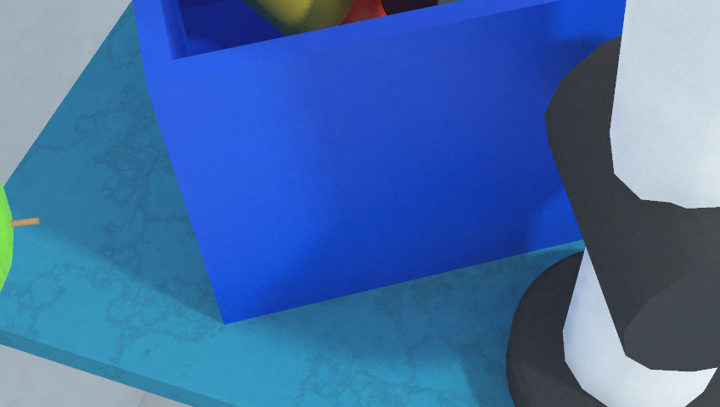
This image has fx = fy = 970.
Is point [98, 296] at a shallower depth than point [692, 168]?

No.

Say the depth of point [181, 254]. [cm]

63.9

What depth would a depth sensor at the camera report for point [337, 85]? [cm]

45.8

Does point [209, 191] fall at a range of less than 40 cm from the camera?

No.

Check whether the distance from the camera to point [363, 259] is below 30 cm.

No.

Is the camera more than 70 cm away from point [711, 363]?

No.

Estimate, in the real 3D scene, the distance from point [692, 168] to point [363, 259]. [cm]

26.7

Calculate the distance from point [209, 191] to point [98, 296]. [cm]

16.8

